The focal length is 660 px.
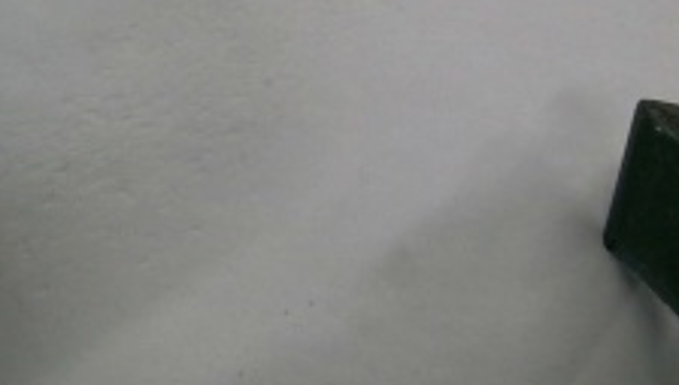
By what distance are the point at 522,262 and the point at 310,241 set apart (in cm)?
3.1

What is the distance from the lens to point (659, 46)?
0.119 meters

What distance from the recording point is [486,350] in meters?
0.097

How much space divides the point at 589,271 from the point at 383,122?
3.7 centimetres

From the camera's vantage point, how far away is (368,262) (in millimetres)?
99

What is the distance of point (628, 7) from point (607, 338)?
58mm

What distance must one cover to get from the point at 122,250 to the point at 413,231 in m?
0.043

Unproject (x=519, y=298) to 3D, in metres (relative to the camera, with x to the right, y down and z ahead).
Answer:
(0.025, 0.015, 0.100)

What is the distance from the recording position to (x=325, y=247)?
0.098 metres

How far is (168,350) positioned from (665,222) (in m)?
0.065

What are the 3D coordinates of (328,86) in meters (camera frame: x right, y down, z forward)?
(-0.002, -0.017, 0.107)

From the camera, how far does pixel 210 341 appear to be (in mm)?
92

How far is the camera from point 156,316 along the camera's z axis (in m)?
0.092

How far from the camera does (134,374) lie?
0.089m

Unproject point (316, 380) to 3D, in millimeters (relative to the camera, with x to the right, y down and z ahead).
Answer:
(-3, 25, 92)

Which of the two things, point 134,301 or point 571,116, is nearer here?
point 134,301

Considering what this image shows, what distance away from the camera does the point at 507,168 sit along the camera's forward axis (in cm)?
10.7

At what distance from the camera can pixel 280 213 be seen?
0.325ft

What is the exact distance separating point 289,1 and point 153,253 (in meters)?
0.049
